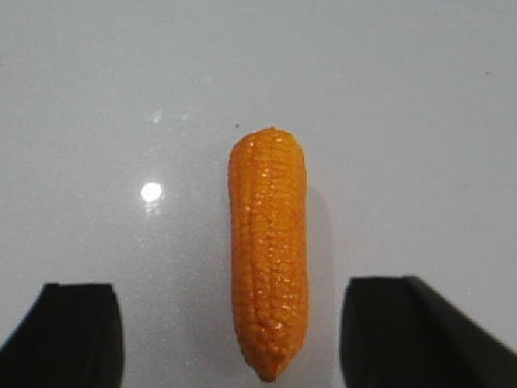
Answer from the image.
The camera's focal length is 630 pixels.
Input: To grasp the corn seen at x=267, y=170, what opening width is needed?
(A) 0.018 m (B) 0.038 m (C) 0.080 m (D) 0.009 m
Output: (B) 0.038 m
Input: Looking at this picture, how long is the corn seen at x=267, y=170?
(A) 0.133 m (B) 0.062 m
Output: (A) 0.133 m
